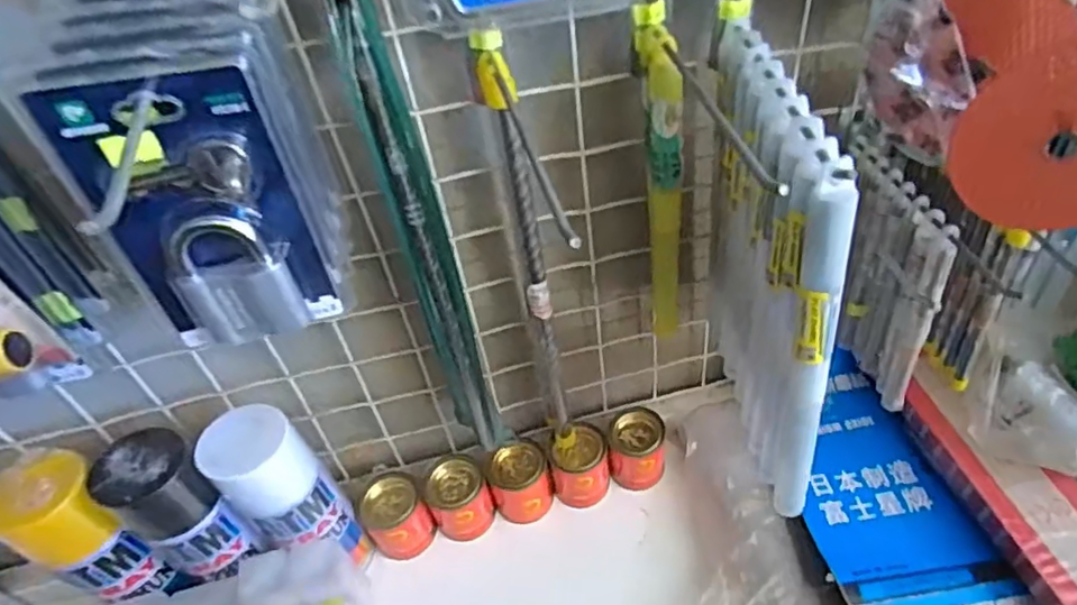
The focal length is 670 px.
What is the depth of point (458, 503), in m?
0.595
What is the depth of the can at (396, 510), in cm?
60.9
